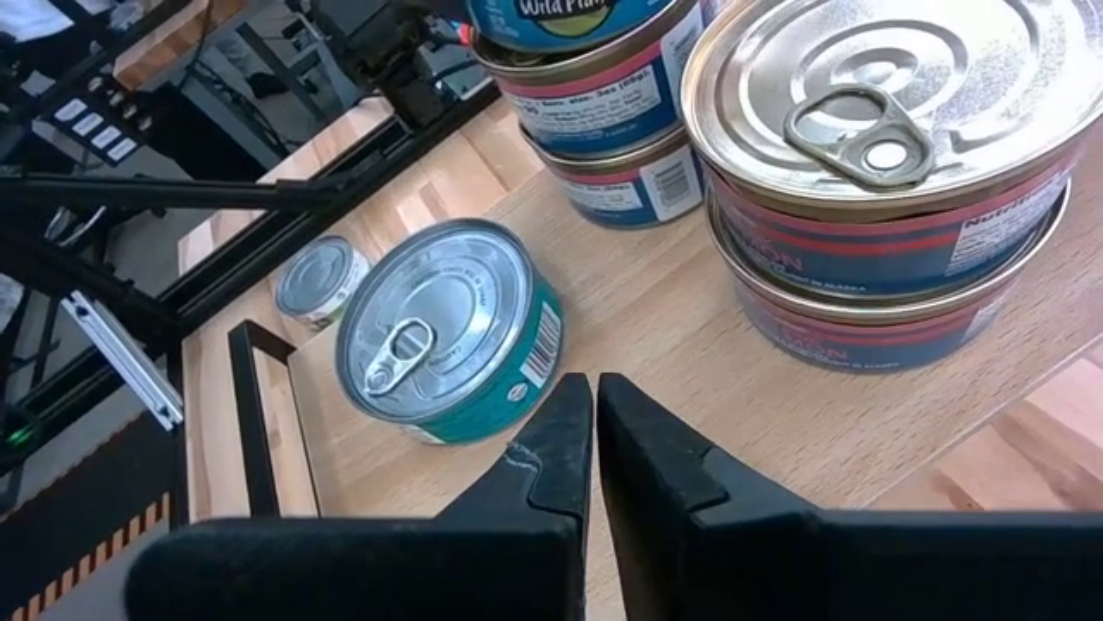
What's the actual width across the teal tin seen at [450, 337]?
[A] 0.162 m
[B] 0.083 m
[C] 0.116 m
[B] 0.083 m
